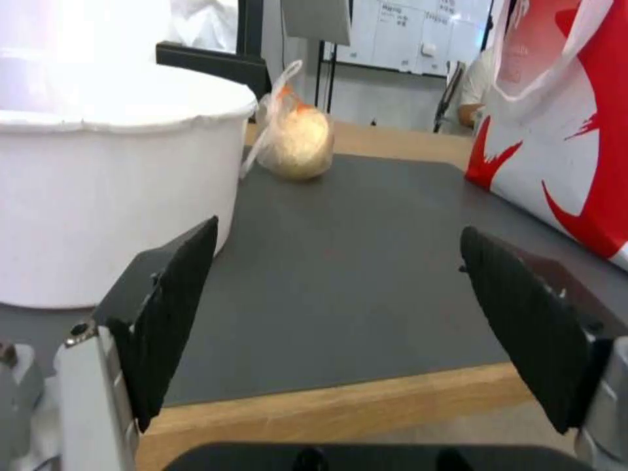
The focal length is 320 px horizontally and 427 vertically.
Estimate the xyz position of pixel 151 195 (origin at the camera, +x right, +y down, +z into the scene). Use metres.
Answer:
(-0.095, -0.018, 0.183)

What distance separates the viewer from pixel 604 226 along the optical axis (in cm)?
34.4

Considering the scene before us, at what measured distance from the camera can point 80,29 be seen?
63.2 centimetres

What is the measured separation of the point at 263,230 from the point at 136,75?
183mm

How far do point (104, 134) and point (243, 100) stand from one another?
0.471 ft

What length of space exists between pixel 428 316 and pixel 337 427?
4.00 inches

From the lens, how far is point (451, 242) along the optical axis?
34.1cm

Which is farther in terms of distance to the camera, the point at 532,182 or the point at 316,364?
the point at 532,182

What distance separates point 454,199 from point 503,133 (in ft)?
0.322

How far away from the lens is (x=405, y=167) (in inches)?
21.47

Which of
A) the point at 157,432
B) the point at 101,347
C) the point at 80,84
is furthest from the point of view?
the point at 80,84

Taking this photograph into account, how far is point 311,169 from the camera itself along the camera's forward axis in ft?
1.343

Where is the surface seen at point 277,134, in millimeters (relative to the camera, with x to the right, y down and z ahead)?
(-47, -95, 398)

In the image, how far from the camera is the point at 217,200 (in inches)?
9.10

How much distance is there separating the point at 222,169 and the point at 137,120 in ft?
0.230

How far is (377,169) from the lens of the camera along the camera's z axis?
513mm

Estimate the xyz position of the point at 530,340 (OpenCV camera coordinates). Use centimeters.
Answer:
(6.2, 2.3, 9.1)

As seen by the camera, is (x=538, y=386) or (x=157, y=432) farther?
(x=157, y=432)

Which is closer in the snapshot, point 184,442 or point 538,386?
point 538,386

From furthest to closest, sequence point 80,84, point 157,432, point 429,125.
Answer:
1. point 429,125
2. point 80,84
3. point 157,432

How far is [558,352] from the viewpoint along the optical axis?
0.081 m

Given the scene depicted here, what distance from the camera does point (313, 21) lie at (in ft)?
5.946
